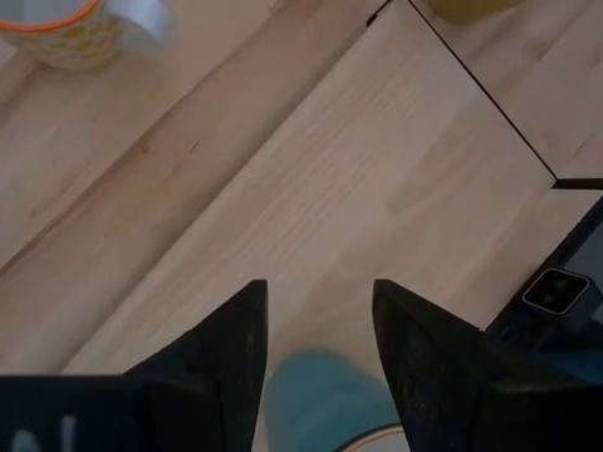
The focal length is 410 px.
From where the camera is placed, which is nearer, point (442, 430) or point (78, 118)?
point (442, 430)

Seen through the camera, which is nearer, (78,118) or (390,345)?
(390,345)

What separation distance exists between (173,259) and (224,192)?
55 mm

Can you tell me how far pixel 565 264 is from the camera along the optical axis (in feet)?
1.315

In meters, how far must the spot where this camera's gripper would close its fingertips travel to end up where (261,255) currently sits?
0.177

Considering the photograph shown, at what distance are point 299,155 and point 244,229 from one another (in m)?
0.064

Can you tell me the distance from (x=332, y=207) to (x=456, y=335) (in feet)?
0.730

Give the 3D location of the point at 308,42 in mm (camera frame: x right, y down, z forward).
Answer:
(5, -144, 320)

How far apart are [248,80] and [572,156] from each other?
0.320 metres

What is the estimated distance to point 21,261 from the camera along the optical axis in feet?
0.917

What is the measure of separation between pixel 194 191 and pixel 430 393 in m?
0.262

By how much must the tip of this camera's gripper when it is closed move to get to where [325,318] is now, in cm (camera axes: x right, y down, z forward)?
(1.1, 4.8, 19.2)

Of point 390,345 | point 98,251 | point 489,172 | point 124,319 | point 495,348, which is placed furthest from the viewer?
point 489,172

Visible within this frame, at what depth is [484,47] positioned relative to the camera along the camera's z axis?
0.363m

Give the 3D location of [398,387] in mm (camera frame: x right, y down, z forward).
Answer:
(21, 35, 88)

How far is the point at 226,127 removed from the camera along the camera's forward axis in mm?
309

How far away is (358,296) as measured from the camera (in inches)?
12.09

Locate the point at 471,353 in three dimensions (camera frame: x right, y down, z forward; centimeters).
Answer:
(2.8, 2.1, 6.7)

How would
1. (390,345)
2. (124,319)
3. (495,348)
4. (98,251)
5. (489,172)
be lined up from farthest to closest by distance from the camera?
1. (489,172)
2. (98,251)
3. (124,319)
4. (390,345)
5. (495,348)

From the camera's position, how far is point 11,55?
26.6 centimetres

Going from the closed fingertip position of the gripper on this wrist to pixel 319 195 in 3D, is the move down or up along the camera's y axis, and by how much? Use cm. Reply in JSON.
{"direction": "up", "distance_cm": 4.2}

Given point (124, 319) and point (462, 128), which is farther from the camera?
point (462, 128)

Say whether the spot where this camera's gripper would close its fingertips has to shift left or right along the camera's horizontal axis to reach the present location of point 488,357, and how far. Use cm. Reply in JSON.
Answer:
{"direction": "right", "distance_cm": 2.3}

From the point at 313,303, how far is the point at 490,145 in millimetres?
185

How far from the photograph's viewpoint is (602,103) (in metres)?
0.404

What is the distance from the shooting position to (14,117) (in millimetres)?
270

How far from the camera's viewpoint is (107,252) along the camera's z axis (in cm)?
29.5
